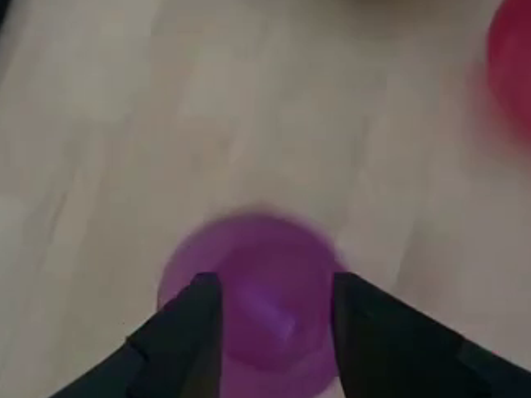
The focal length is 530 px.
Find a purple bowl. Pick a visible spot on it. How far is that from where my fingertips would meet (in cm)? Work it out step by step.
Where the fingertips would meet: at (282, 298), depth ≈ 11.0 cm
Purple bowl: at (254, 315), depth ≈ 36.1 cm
Forward = object depth - fingertip depth = 36.1 - 11.0 = 25.1 cm
Right of the fingertips ≈ 0.4 cm
Down from the fingertips ≈ 5.5 cm
Distance = √(forward² + right² + down²) = √(25.1² + 0.4² + 5.5²) = 25.7 cm
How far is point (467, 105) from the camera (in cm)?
34.5
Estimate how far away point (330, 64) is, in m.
0.369
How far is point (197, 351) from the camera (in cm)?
7.2
